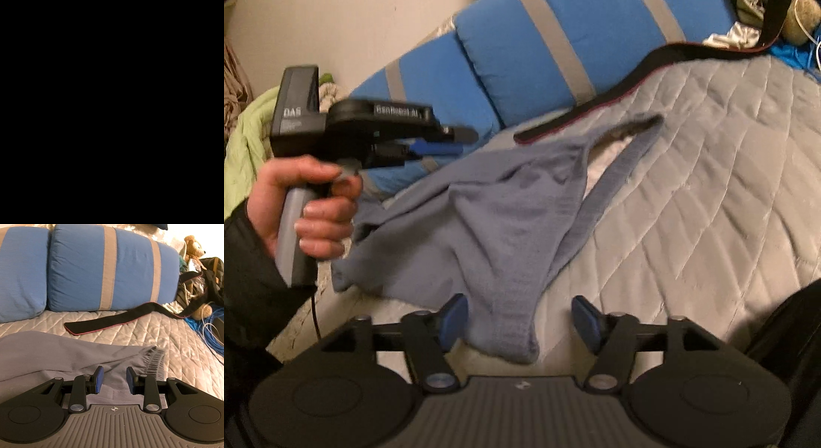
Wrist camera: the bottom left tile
Estimate how far from the lens the spot at pixel (111, 347) is.
Around 32.0 cm.
Distance from the spot at pixel (111, 347) to the black strap at pixel (115, 322)?
The distance is about 12.2 cm.
From the camera, how far is the black strap at pixel (115, 322)?
Somewhere near 41.8 cm.
Tell me the distance between the grey knit garment at pixel (46, 355) and the spot at pixel (153, 433).
It comes to 24.3 cm.
